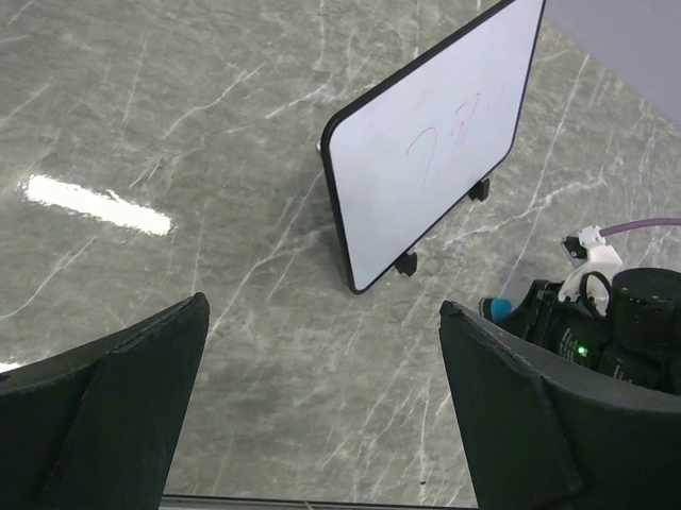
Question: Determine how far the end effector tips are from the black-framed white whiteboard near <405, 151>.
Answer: 24.6 cm

